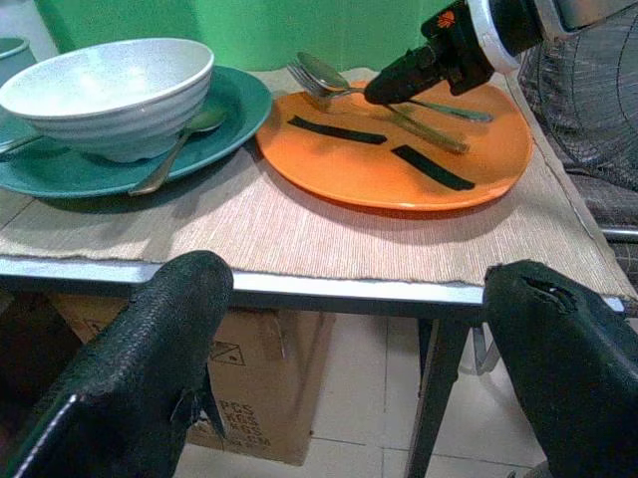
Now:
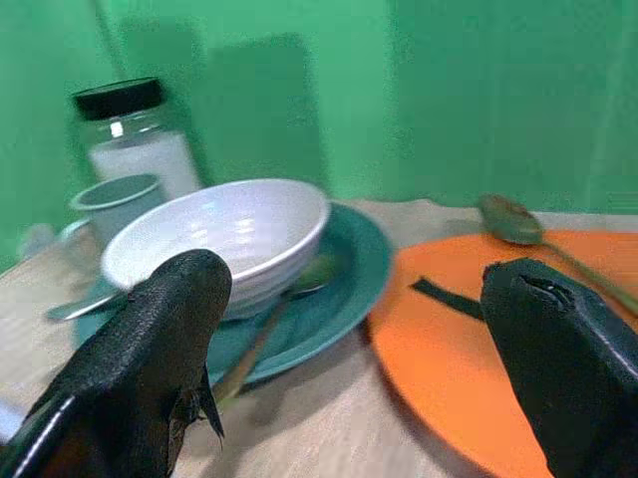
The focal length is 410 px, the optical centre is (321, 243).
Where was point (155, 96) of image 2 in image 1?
out of view
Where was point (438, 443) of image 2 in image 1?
[316, 203]
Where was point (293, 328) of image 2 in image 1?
[197, 154]
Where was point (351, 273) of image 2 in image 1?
[238, 114]
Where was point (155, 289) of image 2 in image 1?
on the gripper
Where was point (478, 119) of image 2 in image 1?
out of view
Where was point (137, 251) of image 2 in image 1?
[30, 102]
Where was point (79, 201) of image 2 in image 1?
out of view
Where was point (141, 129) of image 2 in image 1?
out of view
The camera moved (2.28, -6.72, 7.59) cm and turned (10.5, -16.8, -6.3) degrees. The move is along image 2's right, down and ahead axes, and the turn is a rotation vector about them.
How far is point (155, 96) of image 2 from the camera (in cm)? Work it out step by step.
Same point in image 1: out of view, so can't triangulate
Depth by eye ≈ 42.7 cm
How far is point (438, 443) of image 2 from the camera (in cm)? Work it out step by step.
Same point in image 1: (316, 203)
Lens distortion: small
Without the rotation = (316, 203) rotated by (-10.5, 16.8, 6.3) degrees = (440, 285)
Parallax in y = 285 - 443 = -158 px
Pixels from centre = 285 - 243 = 42 px
Depth = (focal length * move down - pixels from centre * move ahead) / parallax = (410 * (-6.72) - 42 * 7.59) / (-158) = (-2755.2 - 318.78) / (-158) = -3073.98 / (-158) = 19.5 cm
